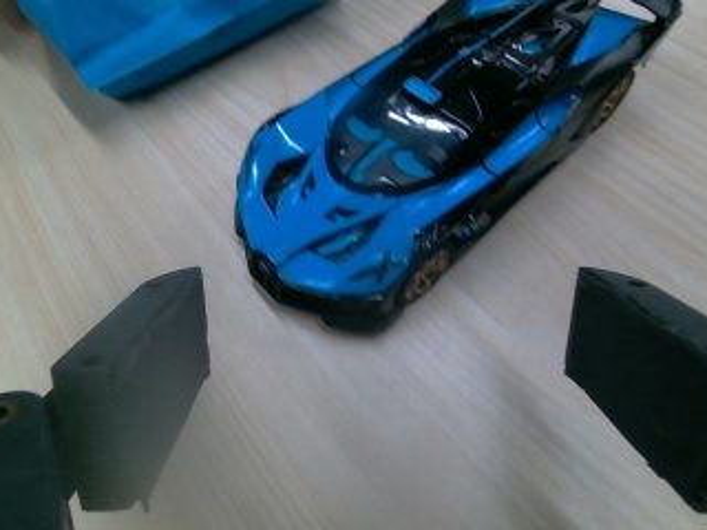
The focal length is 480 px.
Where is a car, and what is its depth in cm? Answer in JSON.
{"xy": [387, 168], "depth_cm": 13.3}
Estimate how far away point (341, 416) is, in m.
0.125
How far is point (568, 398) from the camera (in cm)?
12.2
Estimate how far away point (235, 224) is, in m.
0.149
